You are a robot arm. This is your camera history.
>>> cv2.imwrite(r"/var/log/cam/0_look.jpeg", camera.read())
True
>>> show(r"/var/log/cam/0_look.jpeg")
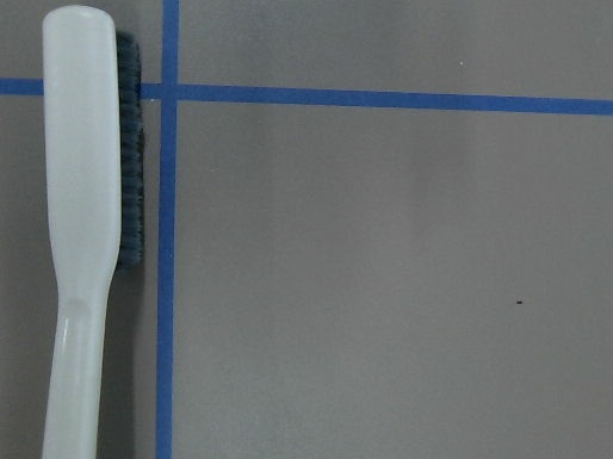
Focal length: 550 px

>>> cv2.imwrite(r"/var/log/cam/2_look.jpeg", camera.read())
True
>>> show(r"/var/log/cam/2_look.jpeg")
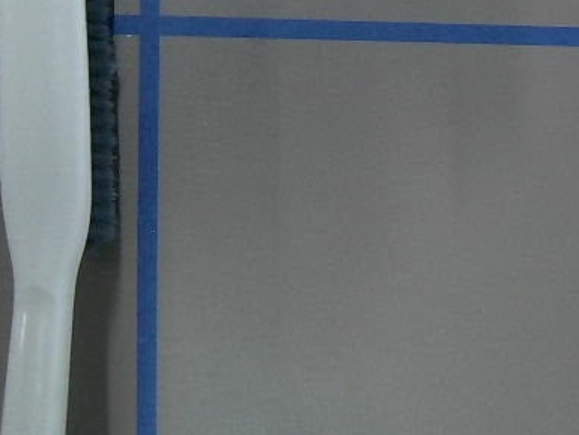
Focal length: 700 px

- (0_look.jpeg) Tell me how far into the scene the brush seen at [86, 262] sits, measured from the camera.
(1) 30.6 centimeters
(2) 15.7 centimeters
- (1)
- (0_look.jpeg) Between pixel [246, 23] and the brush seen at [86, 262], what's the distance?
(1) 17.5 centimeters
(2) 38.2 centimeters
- (1)
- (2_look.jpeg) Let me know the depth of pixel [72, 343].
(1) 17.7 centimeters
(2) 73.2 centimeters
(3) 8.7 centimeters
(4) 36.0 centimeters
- (4)
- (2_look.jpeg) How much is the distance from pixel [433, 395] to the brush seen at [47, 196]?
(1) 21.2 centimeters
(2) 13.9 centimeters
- (1)
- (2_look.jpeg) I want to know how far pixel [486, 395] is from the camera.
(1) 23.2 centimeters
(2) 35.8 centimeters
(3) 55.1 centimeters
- (2)
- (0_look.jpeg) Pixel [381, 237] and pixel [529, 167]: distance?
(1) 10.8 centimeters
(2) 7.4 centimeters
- (1)
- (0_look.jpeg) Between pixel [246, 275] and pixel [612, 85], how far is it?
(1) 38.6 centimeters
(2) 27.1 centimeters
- (2)
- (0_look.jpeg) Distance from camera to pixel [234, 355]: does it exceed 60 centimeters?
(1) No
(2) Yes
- (1)
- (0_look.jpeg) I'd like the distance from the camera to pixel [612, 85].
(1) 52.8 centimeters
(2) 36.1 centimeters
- (2)
